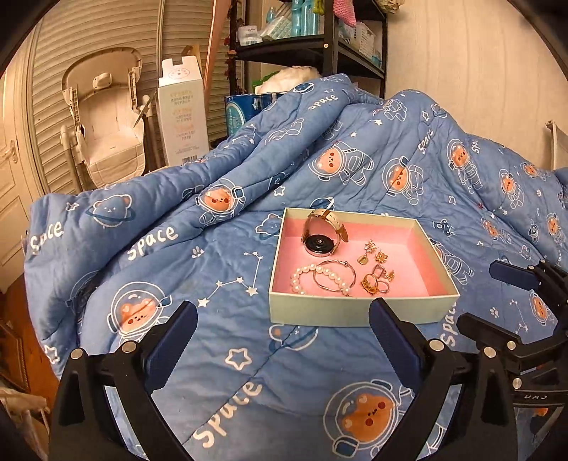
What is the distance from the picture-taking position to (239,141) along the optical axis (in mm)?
394

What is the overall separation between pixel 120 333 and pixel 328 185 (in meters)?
0.368

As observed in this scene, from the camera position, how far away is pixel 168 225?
256 mm

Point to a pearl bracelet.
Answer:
(312, 278)

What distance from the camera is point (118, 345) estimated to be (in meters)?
0.151

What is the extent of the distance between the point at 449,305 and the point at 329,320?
135 millimetres

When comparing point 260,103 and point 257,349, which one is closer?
point 257,349

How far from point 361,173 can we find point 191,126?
41.7cm

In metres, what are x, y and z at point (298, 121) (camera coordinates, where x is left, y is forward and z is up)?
(-0.027, 0.363, 0.219)

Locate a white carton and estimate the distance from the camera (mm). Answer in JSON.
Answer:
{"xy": [181, 113], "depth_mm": 423}

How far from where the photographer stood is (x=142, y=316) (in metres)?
0.180

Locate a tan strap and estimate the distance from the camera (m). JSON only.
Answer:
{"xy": [321, 213], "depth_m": 0.263}

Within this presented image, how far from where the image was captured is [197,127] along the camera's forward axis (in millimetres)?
469

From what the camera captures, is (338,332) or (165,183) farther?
(165,183)

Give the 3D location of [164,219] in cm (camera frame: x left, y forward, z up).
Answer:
(16.8, 27.3, 2.7)

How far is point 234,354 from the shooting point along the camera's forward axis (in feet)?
0.564

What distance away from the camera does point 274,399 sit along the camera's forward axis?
0.141 metres

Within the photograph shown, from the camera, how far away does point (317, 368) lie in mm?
167

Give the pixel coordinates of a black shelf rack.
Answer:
[319,46]

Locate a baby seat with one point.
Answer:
[106,127]

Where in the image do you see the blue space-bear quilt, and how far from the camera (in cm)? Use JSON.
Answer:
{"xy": [213, 283], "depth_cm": 23.3}

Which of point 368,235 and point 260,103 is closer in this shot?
point 368,235

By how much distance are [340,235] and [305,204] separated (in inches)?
5.01
